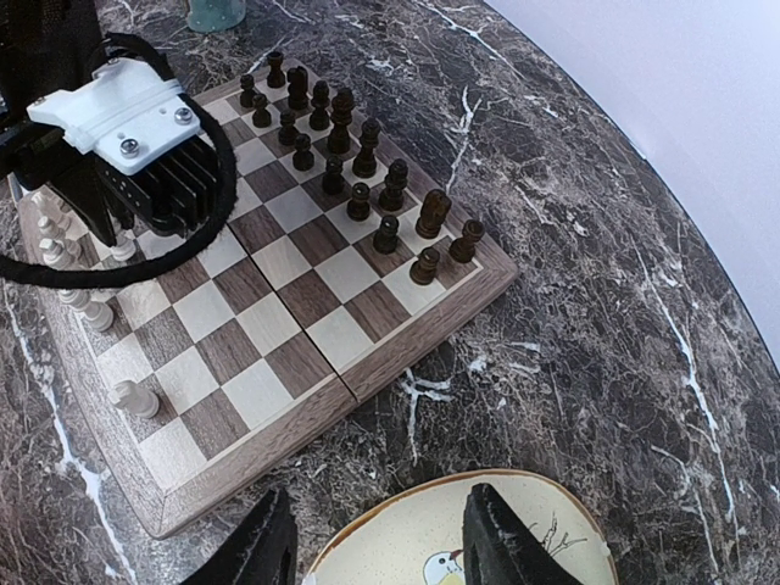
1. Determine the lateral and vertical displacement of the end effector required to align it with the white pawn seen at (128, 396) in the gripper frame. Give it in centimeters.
Left by 12.6 centimeters and down by 3.7 centimeters.
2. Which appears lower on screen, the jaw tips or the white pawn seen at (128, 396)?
The jaw tips.
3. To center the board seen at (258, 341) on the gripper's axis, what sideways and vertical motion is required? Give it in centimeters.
Left by 7.0 centimeters and down by 3.9 centimeters.
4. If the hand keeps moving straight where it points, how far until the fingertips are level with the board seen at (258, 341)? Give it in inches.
5.4 inches.
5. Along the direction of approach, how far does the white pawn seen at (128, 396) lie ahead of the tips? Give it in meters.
0.078 meters.
